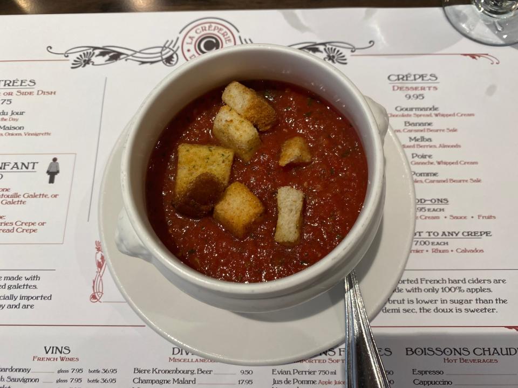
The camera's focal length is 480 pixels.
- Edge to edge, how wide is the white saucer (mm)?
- 134 mm
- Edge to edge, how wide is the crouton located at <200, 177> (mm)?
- 25 mm
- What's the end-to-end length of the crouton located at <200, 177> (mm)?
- 35 mm
